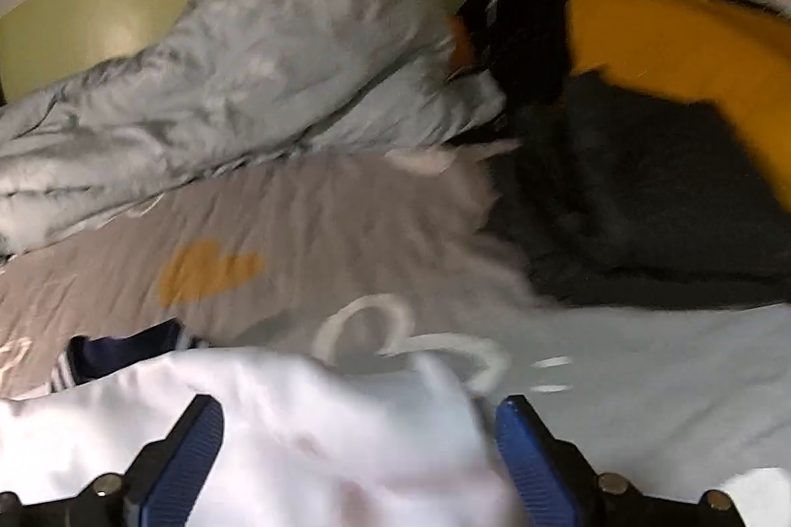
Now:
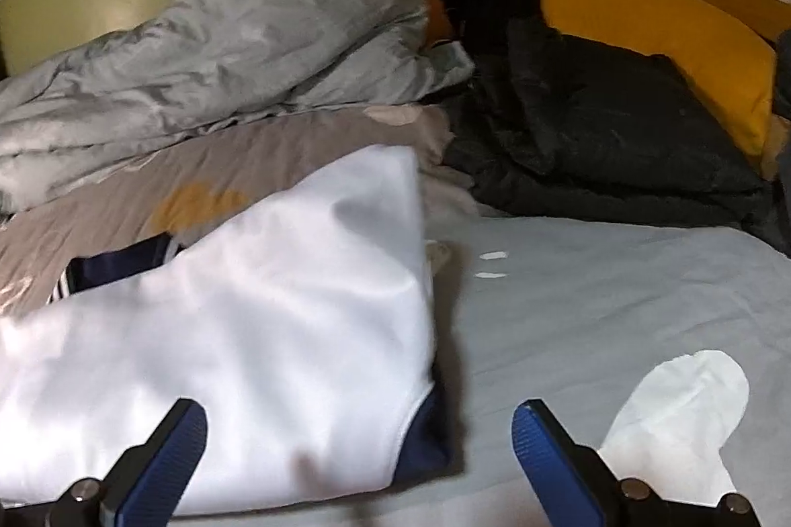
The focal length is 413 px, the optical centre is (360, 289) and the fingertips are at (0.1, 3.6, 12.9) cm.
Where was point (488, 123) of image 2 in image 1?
[550, 205]
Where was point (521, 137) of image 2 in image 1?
[586, 222]
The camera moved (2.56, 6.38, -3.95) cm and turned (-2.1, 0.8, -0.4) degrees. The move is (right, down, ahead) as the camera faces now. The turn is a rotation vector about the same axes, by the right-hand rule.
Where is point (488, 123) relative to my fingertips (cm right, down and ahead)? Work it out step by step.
In image 1: (550, 205)
Lens distortion: too large to triangulate
Depth ≈ 30.7 cm
Right of the camera ≈ 10.5 cm
Down from the camera ≈ -13.6 cm
Offset = (right, down, depth) - fingertips = (10.5, -13.6, 30.7) - (0.1, 3.6, 12.9) = (10.4, -17.2, 17.8) cm
Would the fingertips close on that exact spot? no
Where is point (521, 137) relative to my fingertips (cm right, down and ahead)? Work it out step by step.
In image 1: (586, 222)
Lens distortion: too large to triangulate
Depth ≈ 28.3 cm
Right of the camera ≈ 12.4 cm
Down from the camera ≈ -11.6 cm
Offset = (right, down, depth) - fingertips = (12.4, -11.6, 28.3) - (0.1, 3.6, 12.9) = (12.3, -15.2, 15.4) cm
Would the fingertips close on that exact spot? no
